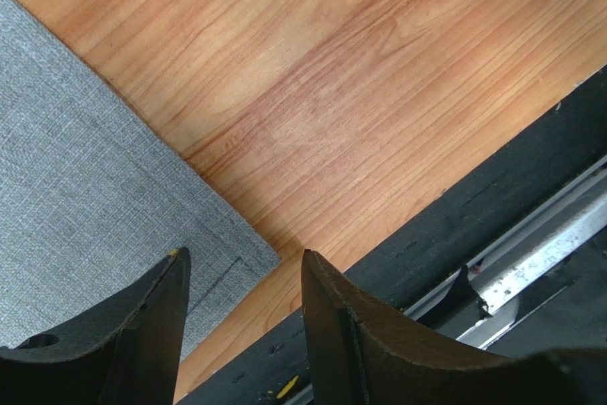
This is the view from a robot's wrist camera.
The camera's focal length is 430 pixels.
The side offset from the fingertips to the black rail at pixel (515,214) works out to 0.112 m to the right.
In the gripper's forward direction, the gap from the tips to the black rail at pixel (515,214) measures 0.032 m.
